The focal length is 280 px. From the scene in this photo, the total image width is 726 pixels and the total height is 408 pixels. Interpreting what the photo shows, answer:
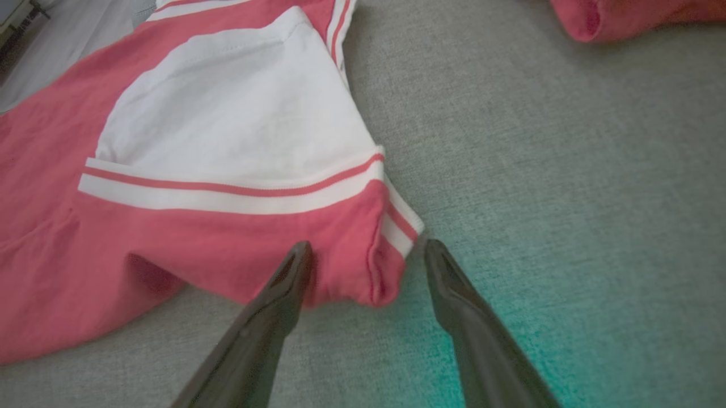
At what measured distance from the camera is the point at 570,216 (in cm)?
10.0

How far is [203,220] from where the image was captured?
0.115m

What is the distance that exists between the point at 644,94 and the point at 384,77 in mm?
111

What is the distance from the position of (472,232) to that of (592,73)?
0.297ft

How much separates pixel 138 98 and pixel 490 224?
0.604 feet

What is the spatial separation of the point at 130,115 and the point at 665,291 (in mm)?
242

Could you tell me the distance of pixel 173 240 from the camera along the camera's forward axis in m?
0.114

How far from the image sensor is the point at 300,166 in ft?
0.399

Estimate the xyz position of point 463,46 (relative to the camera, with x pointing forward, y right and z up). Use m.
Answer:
(0.136, 0.050, 0.089)

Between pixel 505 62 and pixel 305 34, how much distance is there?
0.103m

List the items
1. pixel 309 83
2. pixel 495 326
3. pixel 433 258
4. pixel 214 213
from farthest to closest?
1. pixel 309 83
2. pixel 214 213
3. pixel 433 258
4. pixel 495 326

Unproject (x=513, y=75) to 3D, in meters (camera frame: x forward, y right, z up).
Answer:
(0.124, 0.068, 0.068)

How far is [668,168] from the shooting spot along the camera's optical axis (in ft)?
0.321

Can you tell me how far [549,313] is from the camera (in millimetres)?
93

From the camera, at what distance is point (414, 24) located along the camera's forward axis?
150 mm

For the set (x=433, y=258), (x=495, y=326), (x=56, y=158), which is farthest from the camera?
(x=56, y=158)

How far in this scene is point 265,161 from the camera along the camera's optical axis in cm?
12.4

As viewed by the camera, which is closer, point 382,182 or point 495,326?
point 495,326

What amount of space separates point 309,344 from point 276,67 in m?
0.137

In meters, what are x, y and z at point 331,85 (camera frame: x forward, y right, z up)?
(0.132, -0.015, 0.067)

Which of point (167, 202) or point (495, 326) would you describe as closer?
point (495, 326)

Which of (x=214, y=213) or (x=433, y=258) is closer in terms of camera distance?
(x=433, y=258)

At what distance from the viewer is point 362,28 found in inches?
6.25
